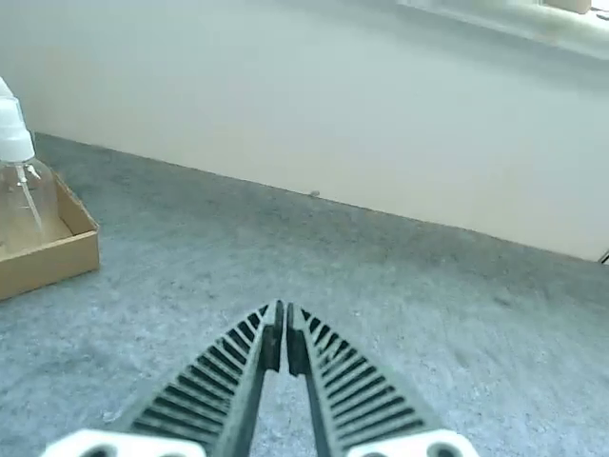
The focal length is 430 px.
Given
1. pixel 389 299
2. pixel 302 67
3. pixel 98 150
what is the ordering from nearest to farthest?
pixel 389 299 < pixel 302 67 < pixel 98 150

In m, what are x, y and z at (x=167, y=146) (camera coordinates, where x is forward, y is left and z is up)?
(0.531, 0.182, 0.103)

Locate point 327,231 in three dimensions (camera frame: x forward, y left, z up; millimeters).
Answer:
(486, -14, -3)

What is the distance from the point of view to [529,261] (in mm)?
526

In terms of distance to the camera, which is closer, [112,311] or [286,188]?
[112,311]

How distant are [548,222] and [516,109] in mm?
164

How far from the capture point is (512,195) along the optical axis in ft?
1.725

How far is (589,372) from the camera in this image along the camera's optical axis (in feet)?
1.316

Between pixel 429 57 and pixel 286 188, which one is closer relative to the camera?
pixel 429 57

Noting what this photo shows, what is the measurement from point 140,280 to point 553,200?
47.3 cm

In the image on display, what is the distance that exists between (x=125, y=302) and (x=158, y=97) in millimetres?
257

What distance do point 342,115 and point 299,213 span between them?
0.122m

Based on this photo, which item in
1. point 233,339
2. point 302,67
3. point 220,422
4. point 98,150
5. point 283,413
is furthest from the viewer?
point 98,150

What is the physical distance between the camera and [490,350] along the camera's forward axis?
39.6 cm

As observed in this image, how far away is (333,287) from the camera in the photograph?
1.371ft

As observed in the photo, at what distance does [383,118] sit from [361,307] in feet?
0.710

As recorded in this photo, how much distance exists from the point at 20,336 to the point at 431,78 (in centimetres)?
43.4

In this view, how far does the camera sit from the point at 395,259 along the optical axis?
472mm

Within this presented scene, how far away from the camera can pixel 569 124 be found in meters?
0.467

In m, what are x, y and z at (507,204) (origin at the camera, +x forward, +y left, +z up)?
(0.533, -0.238, 0.031)

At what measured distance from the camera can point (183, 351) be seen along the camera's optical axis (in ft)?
1.074

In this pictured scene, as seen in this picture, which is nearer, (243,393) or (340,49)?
(243,393)

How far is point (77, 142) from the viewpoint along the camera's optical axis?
52.8cm
